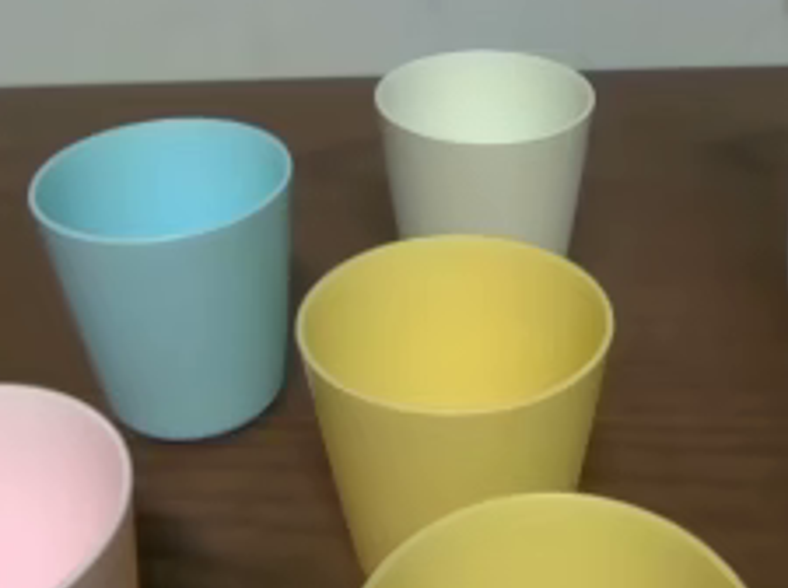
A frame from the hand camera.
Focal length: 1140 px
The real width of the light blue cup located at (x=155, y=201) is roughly 6.6 centimetres.
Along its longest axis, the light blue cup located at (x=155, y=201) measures 9.9 centimetres.
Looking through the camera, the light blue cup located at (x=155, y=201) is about 36.3 centimetres away.
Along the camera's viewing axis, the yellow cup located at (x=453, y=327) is 31.8 centimetres out.
